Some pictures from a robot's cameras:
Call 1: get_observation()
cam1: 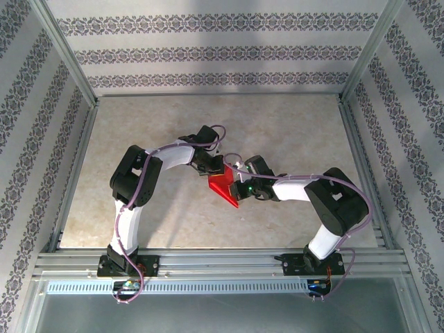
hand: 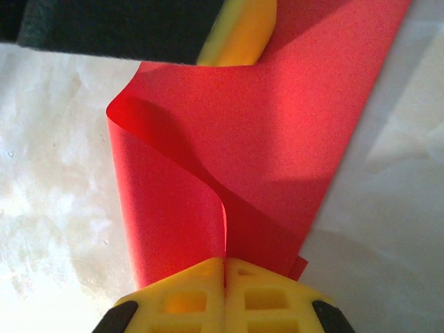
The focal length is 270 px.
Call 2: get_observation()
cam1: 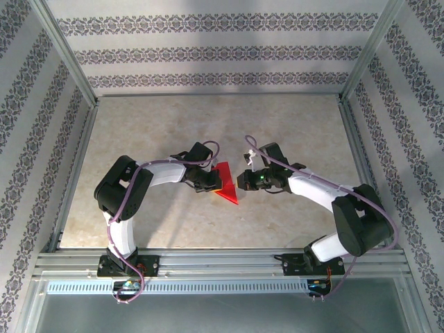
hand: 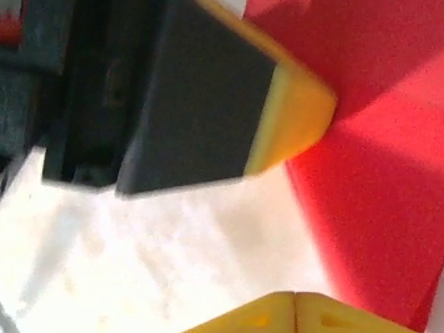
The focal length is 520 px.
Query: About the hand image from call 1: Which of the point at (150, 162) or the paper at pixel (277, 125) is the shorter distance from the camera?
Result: The paper at pixel (277, 125).
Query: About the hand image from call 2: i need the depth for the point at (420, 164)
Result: 14.9 cm.
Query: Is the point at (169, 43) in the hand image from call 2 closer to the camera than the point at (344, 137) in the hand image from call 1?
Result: No.
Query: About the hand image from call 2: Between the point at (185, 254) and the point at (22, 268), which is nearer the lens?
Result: The point at (185, 254).
